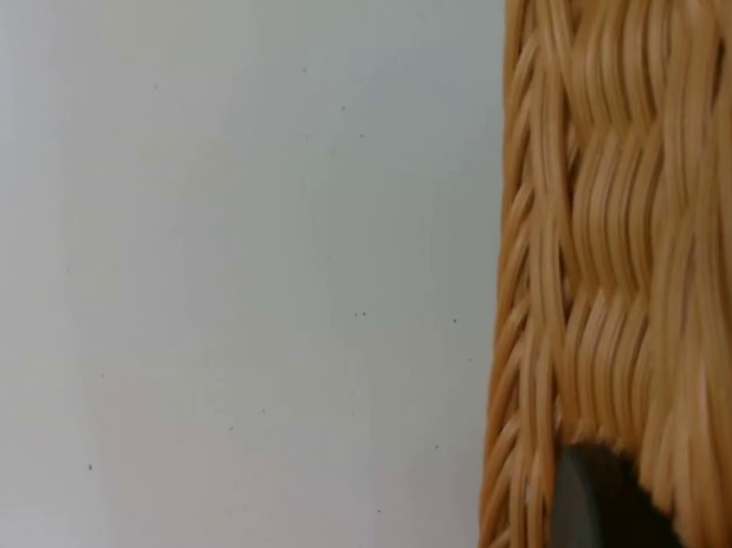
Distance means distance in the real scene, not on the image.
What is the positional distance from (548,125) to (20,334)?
14.0 cm

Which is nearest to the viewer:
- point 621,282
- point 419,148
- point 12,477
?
point 621,282

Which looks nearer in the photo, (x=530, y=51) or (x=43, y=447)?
(x=530, y=51)

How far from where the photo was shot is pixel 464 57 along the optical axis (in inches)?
9.67

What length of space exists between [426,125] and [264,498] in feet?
0.417

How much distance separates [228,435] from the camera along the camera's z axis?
208 millimetres

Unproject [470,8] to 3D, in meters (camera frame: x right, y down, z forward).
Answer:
(0.035, -0.089, 0.247)

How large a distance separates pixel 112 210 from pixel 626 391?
0.144m

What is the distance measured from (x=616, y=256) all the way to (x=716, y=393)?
31 millimetres

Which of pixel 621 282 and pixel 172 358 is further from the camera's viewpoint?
pixel 172 358

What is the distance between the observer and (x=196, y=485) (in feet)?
0.669

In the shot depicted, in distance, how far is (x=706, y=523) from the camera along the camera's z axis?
0.090 metres

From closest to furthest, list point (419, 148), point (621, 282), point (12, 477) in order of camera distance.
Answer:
point (621, 282)
point (12, 477)
point (419, 148)

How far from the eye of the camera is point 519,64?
13.5cm

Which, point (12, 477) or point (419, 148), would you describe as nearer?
point (12, 477)

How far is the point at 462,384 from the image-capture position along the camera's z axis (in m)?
0.240

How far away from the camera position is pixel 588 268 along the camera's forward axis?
0.121m

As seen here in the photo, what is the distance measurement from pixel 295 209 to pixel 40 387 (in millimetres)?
85

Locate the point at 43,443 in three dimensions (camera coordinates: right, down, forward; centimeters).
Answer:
(-8.3, 4.4, 18.9)

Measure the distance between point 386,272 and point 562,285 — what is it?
0.351ft

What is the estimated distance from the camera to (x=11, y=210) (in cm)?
18.9

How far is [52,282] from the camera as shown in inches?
7.54

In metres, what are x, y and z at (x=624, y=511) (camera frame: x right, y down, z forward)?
(0.033, 0.031, 0.093)
